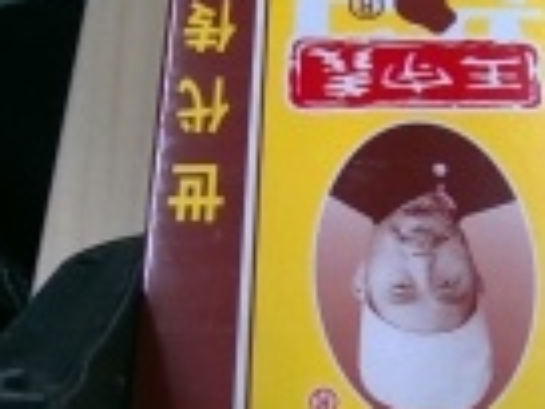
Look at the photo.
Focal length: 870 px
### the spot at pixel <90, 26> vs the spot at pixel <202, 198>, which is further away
The spot at pixel <90, 26>

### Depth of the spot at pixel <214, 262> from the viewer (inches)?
3.4 inches

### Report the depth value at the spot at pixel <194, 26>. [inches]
3.8 inches

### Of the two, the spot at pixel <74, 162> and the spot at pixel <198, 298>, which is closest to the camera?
The spot at pixel <198, 298>

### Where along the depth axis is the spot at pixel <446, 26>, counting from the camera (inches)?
3.7 inches

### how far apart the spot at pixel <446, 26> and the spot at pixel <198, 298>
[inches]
1.6 inches

